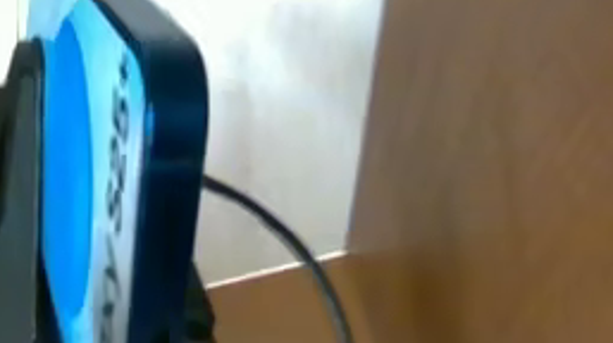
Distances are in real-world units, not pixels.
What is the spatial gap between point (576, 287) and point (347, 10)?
283 millimetres

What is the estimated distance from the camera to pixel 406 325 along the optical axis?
2.722 ft

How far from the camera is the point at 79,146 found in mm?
125

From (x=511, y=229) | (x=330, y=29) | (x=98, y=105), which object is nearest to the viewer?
(x=98, y=105)

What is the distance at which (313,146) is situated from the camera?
790mm

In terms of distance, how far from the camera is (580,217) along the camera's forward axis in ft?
1.40

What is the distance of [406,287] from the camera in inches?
31.20

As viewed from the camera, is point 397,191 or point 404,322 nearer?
point 397,191

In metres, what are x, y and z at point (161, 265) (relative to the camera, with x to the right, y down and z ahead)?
(-0.018, 0.012, 0.096)

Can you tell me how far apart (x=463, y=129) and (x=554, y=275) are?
0.12 m

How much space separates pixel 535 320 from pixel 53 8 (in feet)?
1.40

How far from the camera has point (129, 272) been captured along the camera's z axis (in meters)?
0.10

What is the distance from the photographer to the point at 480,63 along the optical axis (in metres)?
0.49

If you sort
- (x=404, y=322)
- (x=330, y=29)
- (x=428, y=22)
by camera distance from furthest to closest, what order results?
(x=404, y=322), (x=330, y=29), (x=428, y=22)

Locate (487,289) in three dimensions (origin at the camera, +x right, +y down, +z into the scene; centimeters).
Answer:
(12.4, 8.3, 58.0)

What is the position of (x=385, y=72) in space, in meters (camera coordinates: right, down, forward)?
(0.064, -0.086, 0.690)

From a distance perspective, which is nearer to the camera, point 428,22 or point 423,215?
point 428,22

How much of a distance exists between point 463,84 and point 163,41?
454mm

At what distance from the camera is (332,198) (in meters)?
0.90

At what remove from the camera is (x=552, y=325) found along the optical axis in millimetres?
489

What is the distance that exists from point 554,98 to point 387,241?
42.2 centimetres

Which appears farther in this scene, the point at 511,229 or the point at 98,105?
the point at 511,229

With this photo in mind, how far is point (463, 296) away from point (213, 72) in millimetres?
265
